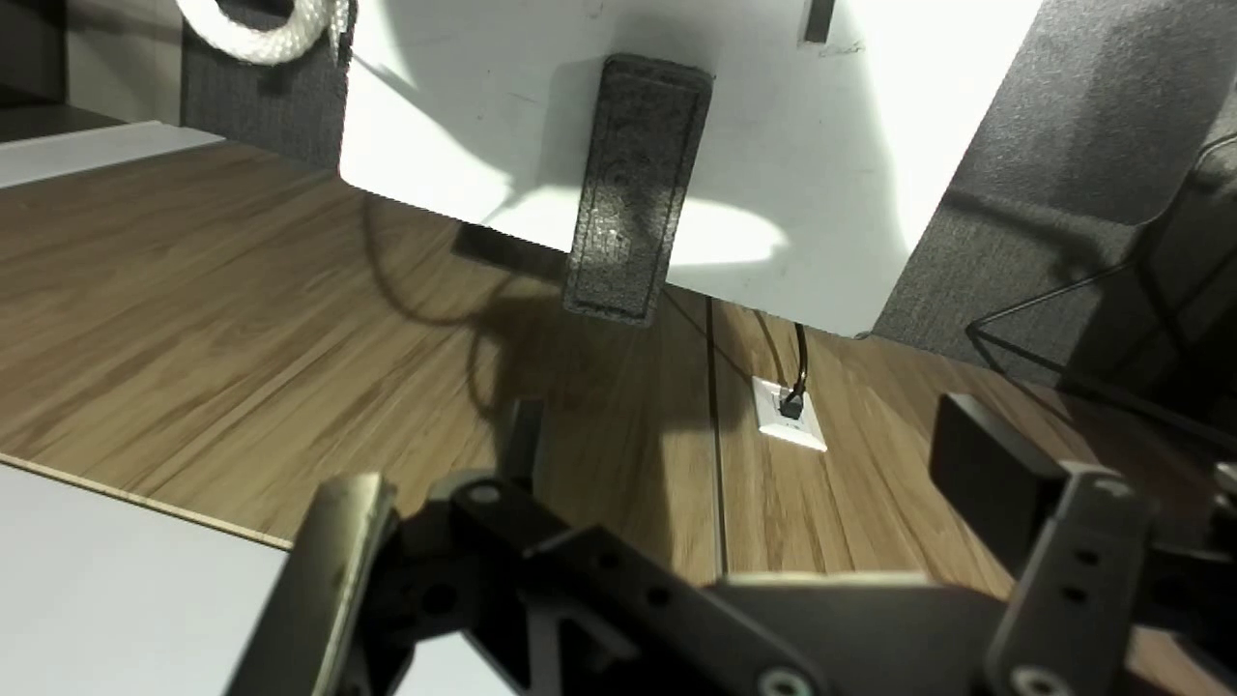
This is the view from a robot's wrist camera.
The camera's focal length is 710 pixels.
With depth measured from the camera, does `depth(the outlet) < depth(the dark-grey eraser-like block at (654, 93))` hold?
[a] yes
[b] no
b
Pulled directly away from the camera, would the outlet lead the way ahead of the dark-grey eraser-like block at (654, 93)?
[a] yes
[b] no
a
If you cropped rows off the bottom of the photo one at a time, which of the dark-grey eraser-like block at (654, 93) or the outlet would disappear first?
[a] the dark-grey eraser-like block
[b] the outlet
b
